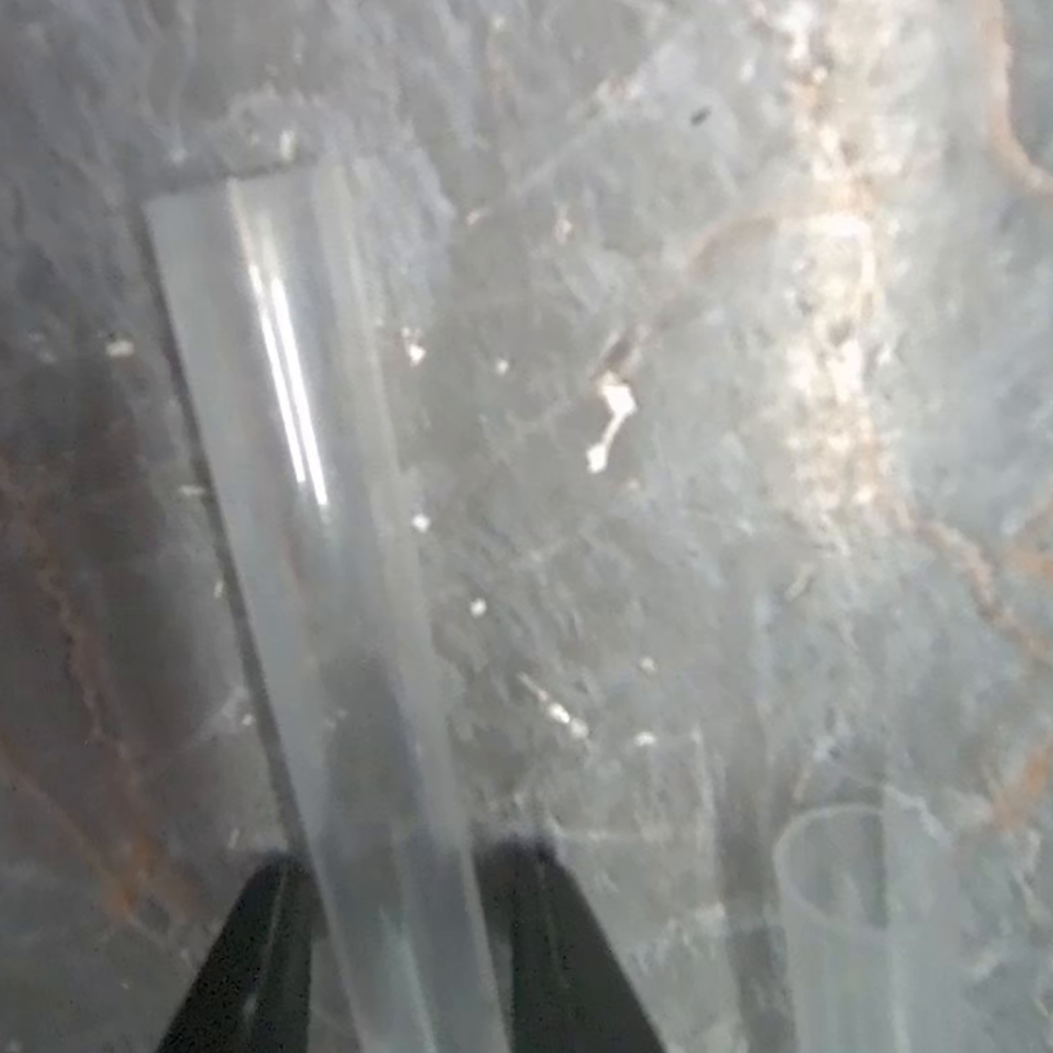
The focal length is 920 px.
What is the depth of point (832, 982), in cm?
9.6
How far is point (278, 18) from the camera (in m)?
0.07
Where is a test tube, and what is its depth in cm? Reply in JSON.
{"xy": [347, 774], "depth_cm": 9.0}
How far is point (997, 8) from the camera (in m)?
0.07
